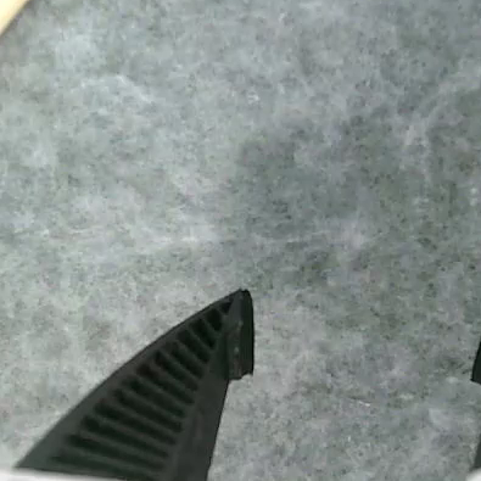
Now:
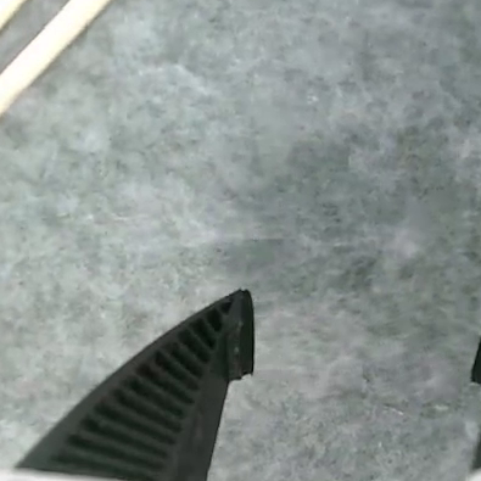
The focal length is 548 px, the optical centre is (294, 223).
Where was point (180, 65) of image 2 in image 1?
[122, 75]
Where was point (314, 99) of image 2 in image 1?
[255, 98]
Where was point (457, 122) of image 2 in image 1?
[400, 109]
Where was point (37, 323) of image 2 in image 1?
[2, 340]
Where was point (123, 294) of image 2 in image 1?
[84, 305]
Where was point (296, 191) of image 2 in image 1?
[247, 191]
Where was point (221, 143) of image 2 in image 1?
[169, 149]
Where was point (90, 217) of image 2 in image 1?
[46, 232]
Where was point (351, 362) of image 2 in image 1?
[313, 357]
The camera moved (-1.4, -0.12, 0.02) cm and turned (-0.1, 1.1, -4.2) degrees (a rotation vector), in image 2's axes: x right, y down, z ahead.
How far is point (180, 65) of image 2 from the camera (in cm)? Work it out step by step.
Match in image 1: (122, 75)
Lens distortion: small
Corrected for the turn = (122, 75) rotated by (0.1, -1.1, 4.2) degrees = (122, 60)
Disparity in x = 122 − 180 = -58 px
Pixels from centre = 122 − 294 = -172 px
Depth = (focal length × move right − pixels from centre × move ahead) ÷ disparity = (548 × (-1.4) − (-172) × 0.02) ÷ (-58) = (-767.2 − (-3.44)) ÷ (-58) = -763.76 ÷ (-58) = 13.2 cm
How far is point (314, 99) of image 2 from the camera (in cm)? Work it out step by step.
Match in image 1: (255, 98)
Lens distortion: small
Corrected for the turn = (255, 98) rotated by (0.1, -1.1, 4.2) degrees = (254, 94)
Disparity in x = 254 − 314 = -60 px
Pixels from centre = 254 − 294 = -40 px
Depth = (focal length × move right − pixels from centre × move ahead) ÷ disparity = (548 × (-1.4) − (-40) × 0.02) ÷ (-60) = (-767.2 − (-0.8)) ÷ (-60) = -766.4 ÷ (-60) = 12.8 cm
